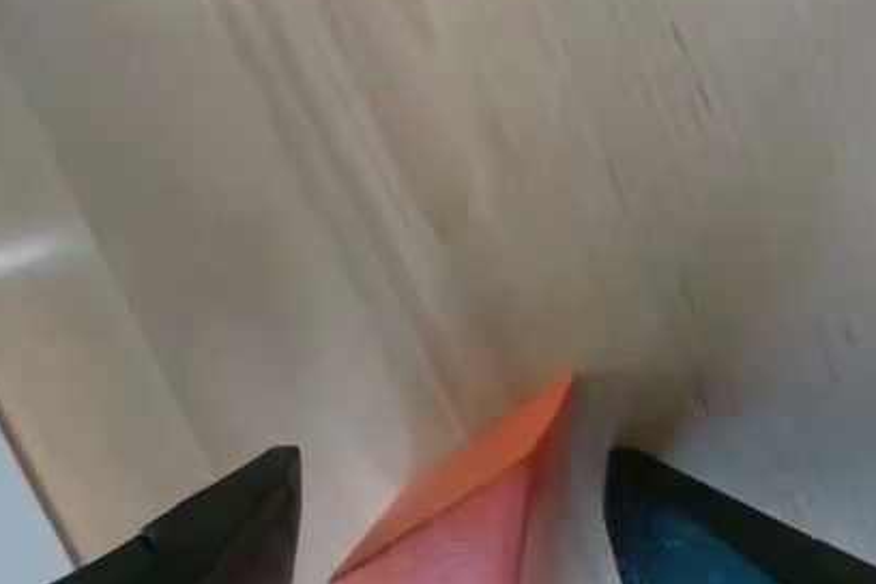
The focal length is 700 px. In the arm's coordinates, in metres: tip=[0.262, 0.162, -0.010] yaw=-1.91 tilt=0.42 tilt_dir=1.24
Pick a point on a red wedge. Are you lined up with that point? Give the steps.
Red wedge: at (454, 550)
Going straight down, the gripper lands at: (468, 484)
Error right in the picture ≈ 0.008 m (as if seen from straight overhead; perspective puts the point's pixel left of the landing spot)
Error up in the picture ≈ 0.009 m (as if seen from straight overhead; perspective puts the point's pixel below the landing spot)
Picture right, in the arm's axes = (cos(yaw), sin(yaw)) = (cos(-1.91), sin(-1.91)) = (-0.333, -0.943)
Picture up, in the arm's axes = (-sin(yaw), cos(yaw)) = (0.943, -0.333)
Move = error right * picture right + error up * picture up = 0.008 * (-0.333, -0.943) + 0.009 * (0.943, -0.333) = (0.006, -0.011) m
New position = tip + move = (0.262, 0.162) + (0.006, -0.011) = (0.268, 0.151) m
Distance to move = sqrt(0.006^2 + (-0.011)^2) = 0.013 m
Lined up (within 0.02 m)? 0.013 < 0.02, so yes
